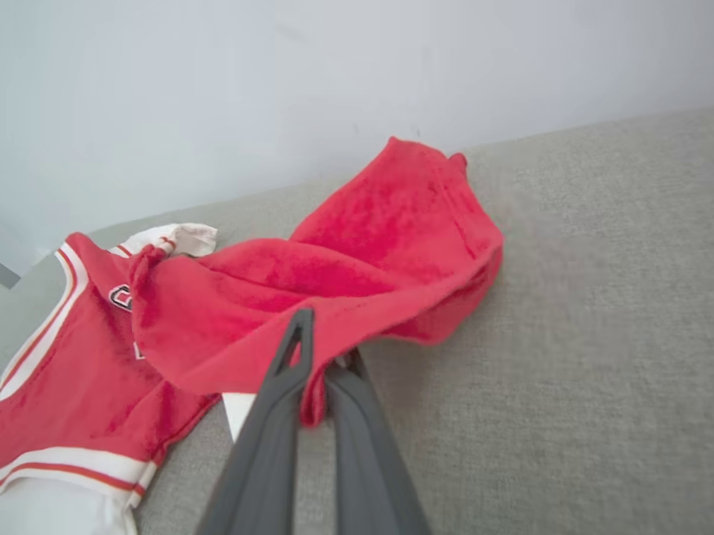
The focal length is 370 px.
(1) Quick sanity check: the surface at 601,148 more than 12 centimetres out from the camera?
Solution: Yes
(2) How far back from the lens is the surface at 571,438 in cm? Number only.
Solution: 13.6
(3) If I'm looking through this camera, how far away is the surface at 541,326 in cm? Number only.
Solution: 17.0
